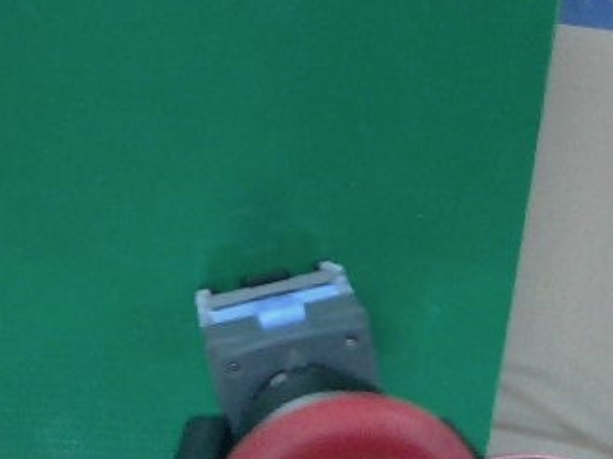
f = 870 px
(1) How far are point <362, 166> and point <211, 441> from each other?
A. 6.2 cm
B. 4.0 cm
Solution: A.
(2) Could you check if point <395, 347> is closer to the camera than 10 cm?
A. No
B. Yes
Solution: A.
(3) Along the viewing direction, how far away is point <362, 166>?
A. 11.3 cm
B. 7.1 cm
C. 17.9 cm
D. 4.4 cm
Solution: C.
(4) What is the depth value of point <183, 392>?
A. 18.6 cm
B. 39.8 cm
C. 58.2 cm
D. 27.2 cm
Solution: A.
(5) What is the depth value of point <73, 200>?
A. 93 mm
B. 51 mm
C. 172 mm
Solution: C.
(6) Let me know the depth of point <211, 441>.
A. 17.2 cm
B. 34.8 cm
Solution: A.
